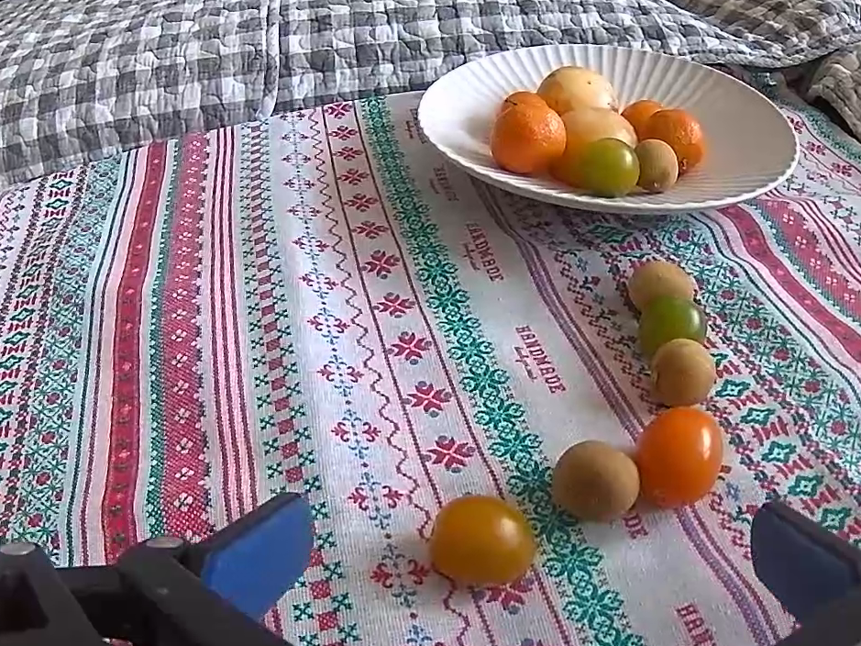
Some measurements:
Of the small brown fruit at (x=596, y=482) and the white bowl at (x=748, y=139), the one with the larger depth is the white bowl.
The real-world width of the small brown fruit at (x=596, y=482) is close to 28 mm.
From the lens, the green tomato at (x=672, y=317) is about 273 mm away.
The width of the orange tomato at (x=678, y=453) is 31 mm.
Looking through the camera, the orange tomato at (x=678, y=453) is about 219 mm away.
